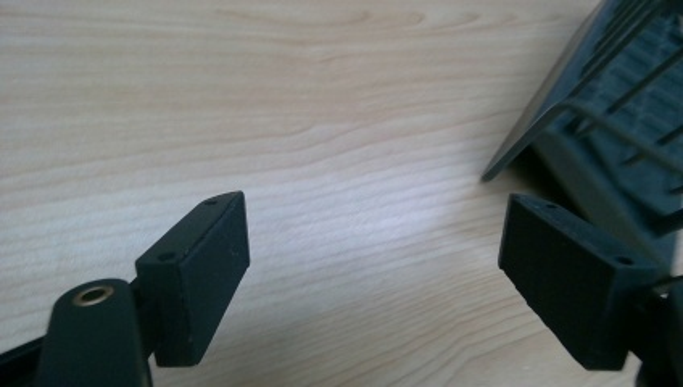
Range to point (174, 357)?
Approx. 66 mm.
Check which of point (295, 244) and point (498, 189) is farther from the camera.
Point (498, 189).
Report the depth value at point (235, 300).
Approx. 132 mm.
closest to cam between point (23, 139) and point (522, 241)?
Point (522, 241).
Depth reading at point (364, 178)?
Approx. 171 mm.
